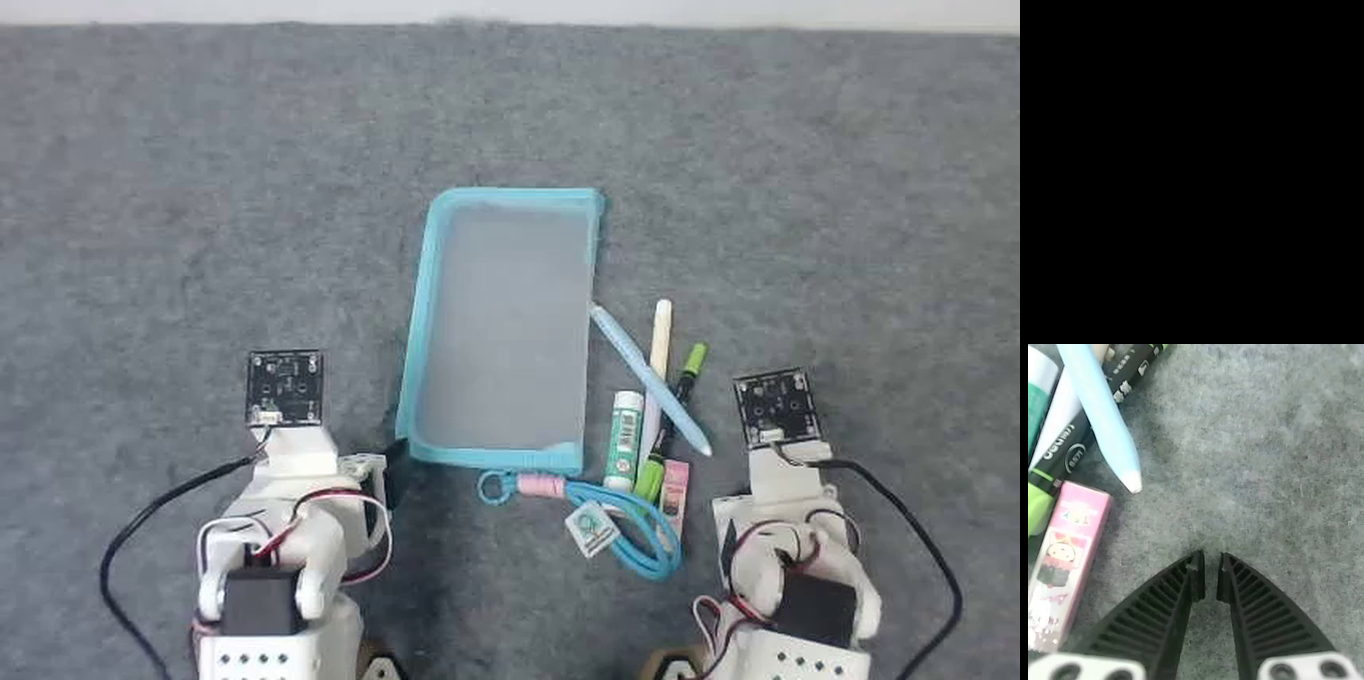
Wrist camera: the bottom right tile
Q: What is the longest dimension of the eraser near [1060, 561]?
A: Measured end to end, the eraser near [1060, 561] is approximately 6.2 cm.
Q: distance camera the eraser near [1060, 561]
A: In this image, the depth of the eraser near [1060, 561] is roughly 11.6 cm.
